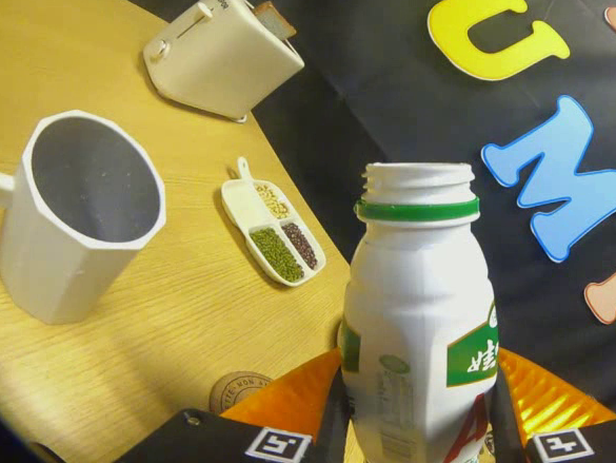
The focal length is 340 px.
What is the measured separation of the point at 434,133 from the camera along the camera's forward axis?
2.365ft

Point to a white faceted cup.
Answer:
(77, 217)

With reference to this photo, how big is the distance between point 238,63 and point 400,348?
0.608 meters

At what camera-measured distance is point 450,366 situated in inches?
3.60

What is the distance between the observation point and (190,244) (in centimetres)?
36.5

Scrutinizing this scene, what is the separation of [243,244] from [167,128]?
0.243m

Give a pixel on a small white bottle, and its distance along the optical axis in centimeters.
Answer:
(417, 316), 9.1 centimeters

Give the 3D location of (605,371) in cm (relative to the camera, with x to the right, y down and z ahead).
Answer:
(74.5, 46.9, 59.5)

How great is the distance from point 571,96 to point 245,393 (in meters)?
0.914

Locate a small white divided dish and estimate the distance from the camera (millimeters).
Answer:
(272, 222), 505 millimeters

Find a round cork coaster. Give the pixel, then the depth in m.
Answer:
[239,389], 0.262 m

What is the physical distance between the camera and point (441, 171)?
9.0 centimetres

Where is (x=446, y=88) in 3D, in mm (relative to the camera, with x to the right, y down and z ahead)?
(306, -392, 701)

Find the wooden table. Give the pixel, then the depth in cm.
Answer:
(164, 328), 26.2 cm

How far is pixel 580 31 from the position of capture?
1.792 feet

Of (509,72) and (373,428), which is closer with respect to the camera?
(373,428)

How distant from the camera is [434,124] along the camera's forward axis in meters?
0.719

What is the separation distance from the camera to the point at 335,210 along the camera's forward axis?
82.0cm

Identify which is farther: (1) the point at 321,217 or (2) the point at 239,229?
(1) the point at 321,217

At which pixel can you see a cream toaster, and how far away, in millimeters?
(223,52), 503 millimeters

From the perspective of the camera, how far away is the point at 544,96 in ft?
2.013

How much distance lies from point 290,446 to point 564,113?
34.73 inches

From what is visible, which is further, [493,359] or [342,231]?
[342,231]
